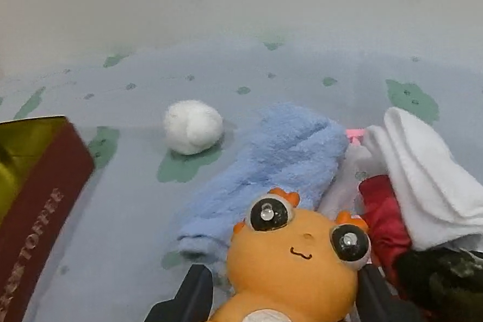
### Would a robot that picked up the light blue fleece cloth @ (270, 159) and carried it to the orange squishy dinosaur toy need to move it farther from the camera or closer to the camera?
closer

### how far and which way, in camera directions (left/right, up/down, forward/back), is the white sock @ (433, 175) from the red cloth @ (386, 219)? Roughly is fine.
right: 2 cm, up: 2 cm and back: 0 cm

### to bring the orange squishy dinosaur toy to the white ball, closer to camera or farther from camera?
farther

